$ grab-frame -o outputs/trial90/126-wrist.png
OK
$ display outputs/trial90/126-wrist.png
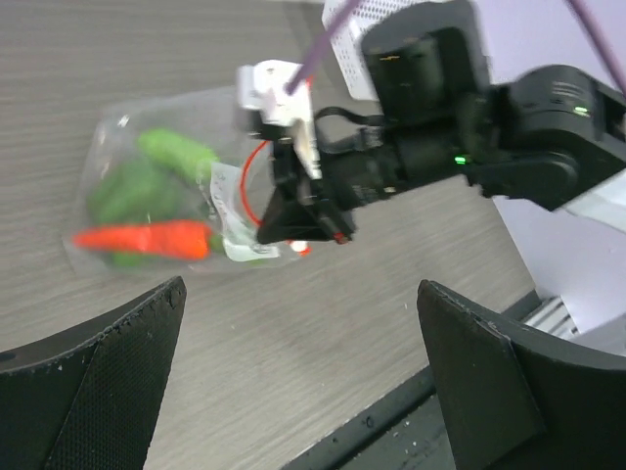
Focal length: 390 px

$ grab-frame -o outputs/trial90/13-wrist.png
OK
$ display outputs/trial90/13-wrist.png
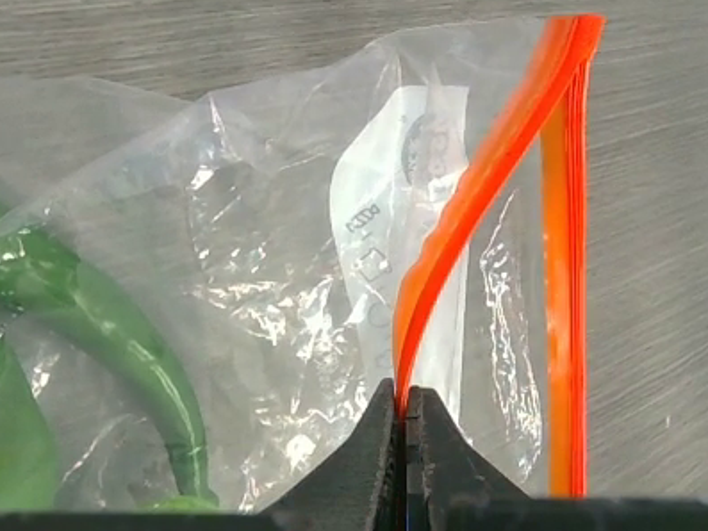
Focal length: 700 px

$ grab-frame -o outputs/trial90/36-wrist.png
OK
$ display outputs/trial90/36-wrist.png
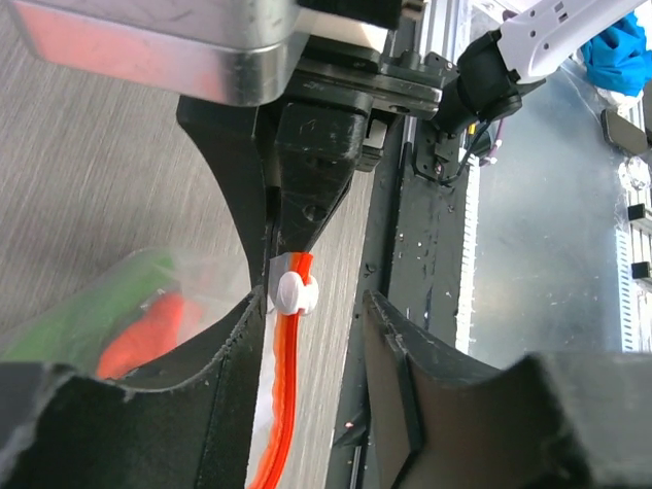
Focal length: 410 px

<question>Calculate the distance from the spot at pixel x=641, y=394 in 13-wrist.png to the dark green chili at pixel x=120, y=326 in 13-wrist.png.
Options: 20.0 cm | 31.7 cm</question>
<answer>31.7 cm</answer>
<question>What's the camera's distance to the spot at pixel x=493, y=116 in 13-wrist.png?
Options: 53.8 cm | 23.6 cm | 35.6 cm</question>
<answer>35.6 cm</answer>
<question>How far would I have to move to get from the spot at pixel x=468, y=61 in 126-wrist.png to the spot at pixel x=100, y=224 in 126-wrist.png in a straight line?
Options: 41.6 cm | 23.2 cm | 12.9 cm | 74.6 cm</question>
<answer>41.6 cm</answer>
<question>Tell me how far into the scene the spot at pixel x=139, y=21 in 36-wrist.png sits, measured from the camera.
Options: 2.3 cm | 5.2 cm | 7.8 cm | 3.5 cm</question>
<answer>5.2 cm</answer>
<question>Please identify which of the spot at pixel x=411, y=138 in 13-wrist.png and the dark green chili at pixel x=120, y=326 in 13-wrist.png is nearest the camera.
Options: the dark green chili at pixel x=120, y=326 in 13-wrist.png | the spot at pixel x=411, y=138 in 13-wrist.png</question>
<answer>the dark green chili at pixel x=120, y=326 in 13-wrist.png</answer>
